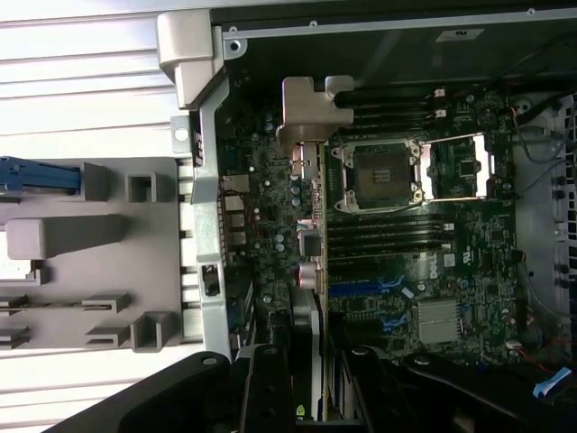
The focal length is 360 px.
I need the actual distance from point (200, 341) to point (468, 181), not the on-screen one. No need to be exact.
Around 34 cm
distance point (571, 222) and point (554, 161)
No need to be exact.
Around 7 cm
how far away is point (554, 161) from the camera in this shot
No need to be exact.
Around 38 cm
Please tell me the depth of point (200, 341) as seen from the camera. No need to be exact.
Around 40 cm
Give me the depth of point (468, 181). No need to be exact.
Around 37 cm
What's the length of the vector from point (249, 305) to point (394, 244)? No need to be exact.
Around 16 cm
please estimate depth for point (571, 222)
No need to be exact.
Around 38 cm
